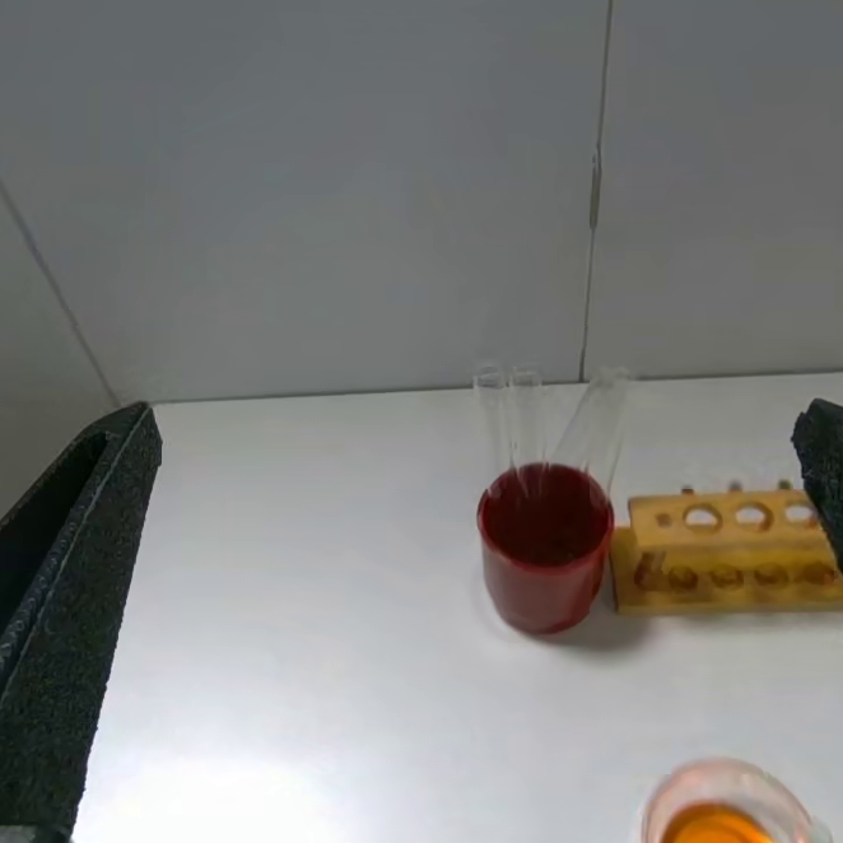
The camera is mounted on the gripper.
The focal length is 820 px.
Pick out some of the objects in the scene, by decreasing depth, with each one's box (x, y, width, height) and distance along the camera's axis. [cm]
- clear test tube: [472, 364, 40, 125], 69.3 cm
- clear test tube: [507, 365, 39, 132], 66.9 cm
- clear test tube: [551, 368, 83, 125], 64.5 cm
- red cup: [478, 464, 136, 170], 54.6 cm

